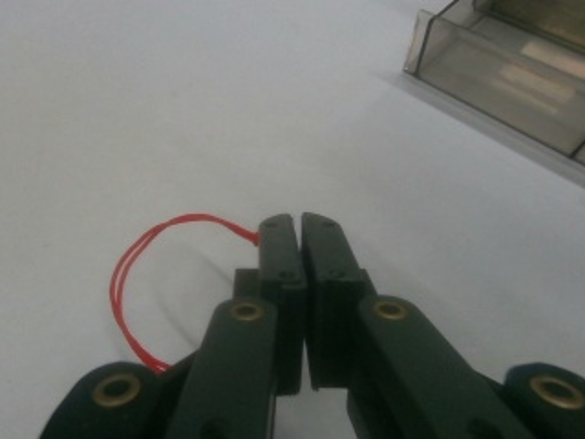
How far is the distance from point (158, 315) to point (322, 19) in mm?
174

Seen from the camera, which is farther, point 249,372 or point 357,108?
point 357,108

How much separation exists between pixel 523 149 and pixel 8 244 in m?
0.205

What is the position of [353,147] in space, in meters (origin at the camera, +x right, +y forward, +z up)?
(0.025, 0.167, 0.030)

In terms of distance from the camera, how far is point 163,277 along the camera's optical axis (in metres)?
0.135

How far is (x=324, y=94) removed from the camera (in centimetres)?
18.3

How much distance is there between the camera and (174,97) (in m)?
0.182

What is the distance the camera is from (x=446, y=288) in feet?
0.448

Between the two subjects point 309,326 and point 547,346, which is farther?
point 547,346

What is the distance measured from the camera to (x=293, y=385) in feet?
0.261

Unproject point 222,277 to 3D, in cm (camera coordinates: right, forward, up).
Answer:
(-2.5, 13.6, -2.0)

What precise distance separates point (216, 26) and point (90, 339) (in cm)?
17.0

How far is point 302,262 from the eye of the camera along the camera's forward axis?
84 mm

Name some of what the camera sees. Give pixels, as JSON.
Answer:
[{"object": "clear plastic drawer box", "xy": [551, 83]}, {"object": "red rubber band", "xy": [147, 275]}]

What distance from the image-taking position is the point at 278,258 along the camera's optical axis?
85mm

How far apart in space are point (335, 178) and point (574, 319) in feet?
0.297

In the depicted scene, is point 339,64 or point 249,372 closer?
point 249,372

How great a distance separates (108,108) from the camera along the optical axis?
178 millimetres
